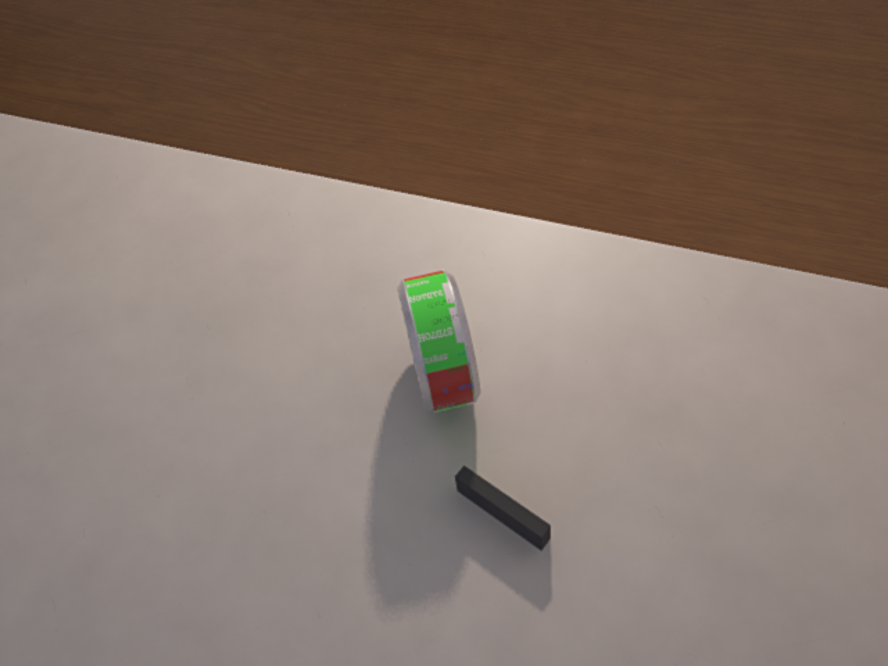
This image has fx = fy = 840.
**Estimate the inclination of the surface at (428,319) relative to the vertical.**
74 deg

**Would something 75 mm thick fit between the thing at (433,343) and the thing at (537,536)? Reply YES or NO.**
NO

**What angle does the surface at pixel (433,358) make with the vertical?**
43 deg

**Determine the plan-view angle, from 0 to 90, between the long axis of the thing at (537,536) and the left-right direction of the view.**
39 deg

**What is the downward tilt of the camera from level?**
55 deg

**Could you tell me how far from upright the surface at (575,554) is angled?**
90 deg

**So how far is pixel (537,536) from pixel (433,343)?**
123 mm

